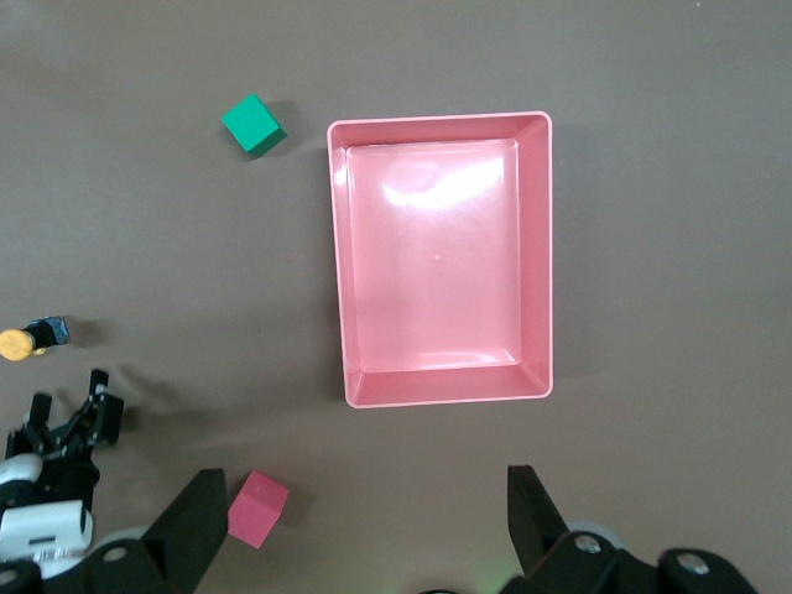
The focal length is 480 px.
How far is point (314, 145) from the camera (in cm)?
60.4
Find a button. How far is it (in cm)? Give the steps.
Pixel: (25, 340)
Endpoints: (17, 329), (17, 360)
Size in the image = 360 - 329 = 31 px
Real size ≈ 3.7 cm
Distance from the camera = focal length · real size / size in the image = 480 · 3.7 / 31 = 57.3 cm
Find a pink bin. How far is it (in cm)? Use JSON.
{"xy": [343, 260], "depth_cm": 58.1}
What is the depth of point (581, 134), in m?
0.60
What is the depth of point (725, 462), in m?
0.68
